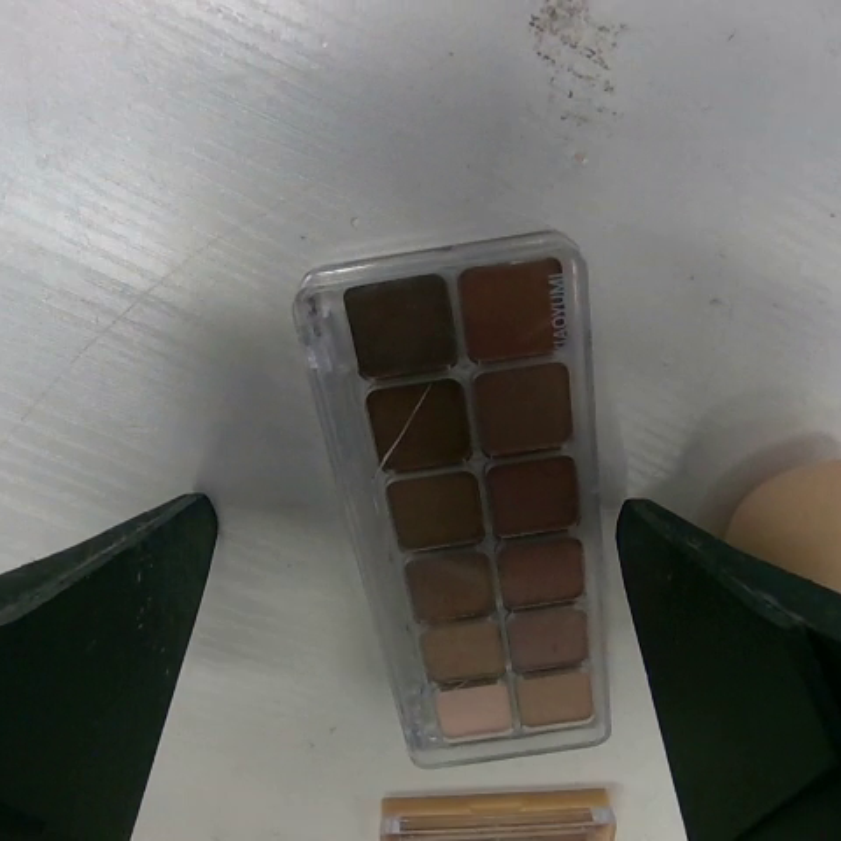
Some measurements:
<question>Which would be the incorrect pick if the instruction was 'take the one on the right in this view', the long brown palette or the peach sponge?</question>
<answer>the long brown palette</answer>
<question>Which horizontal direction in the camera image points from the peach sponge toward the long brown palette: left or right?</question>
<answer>left</answer>
